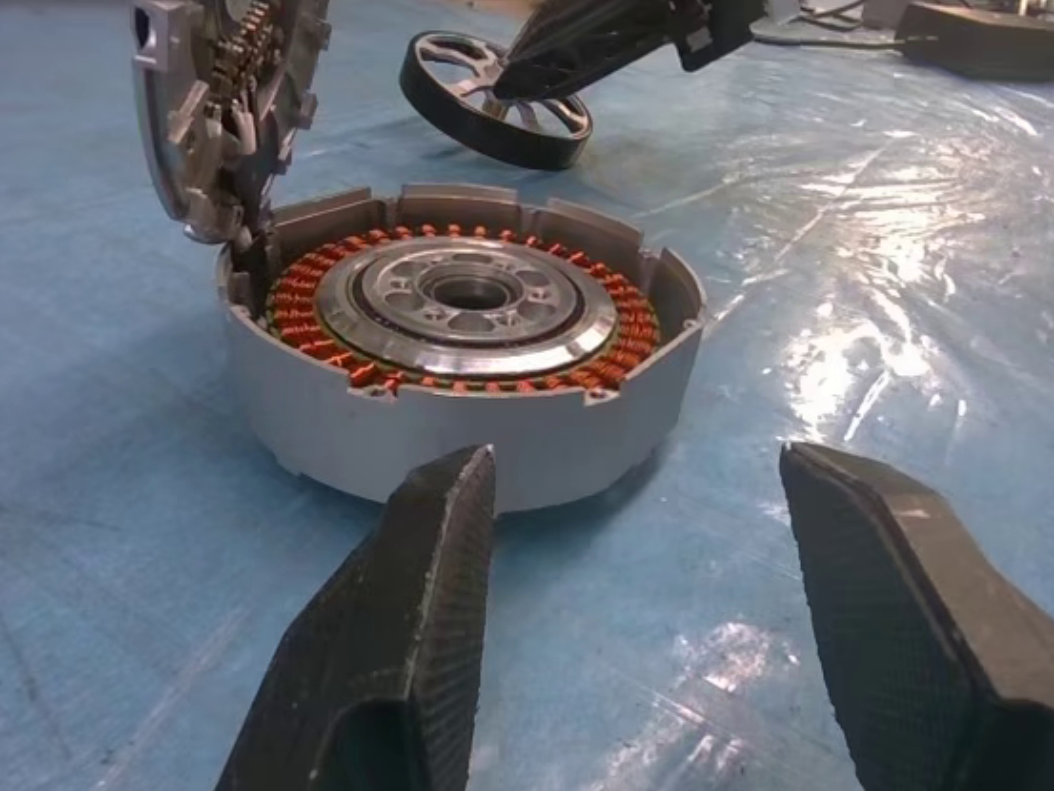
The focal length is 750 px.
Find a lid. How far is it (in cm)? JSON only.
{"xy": [233, 33], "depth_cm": 13.2}
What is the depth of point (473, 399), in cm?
11.3
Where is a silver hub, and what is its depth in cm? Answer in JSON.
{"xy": [435, 305], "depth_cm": 14.7}
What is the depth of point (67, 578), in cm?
11.9
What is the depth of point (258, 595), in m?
0.120
